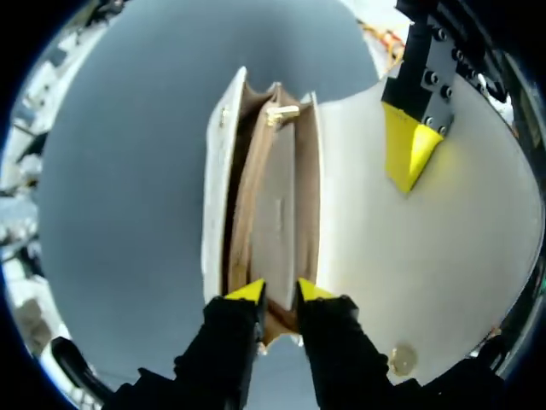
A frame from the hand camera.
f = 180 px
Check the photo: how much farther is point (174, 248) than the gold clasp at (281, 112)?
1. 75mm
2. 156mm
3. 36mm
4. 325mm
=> 1. 75mm
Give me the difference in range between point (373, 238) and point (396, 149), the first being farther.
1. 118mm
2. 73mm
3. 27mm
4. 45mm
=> 3. 27mm
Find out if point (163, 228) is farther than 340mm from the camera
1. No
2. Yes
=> 1. No
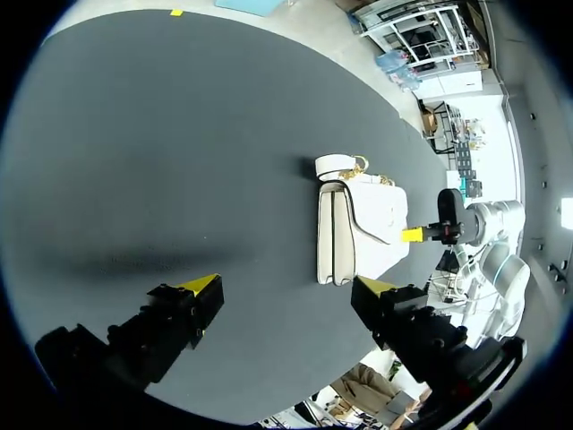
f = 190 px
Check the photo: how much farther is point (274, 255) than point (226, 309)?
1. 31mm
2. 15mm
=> 1. 31mm
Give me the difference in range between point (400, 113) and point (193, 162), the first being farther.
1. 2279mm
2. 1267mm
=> 1. 2279mm
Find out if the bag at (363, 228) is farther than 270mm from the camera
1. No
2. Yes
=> 1. No
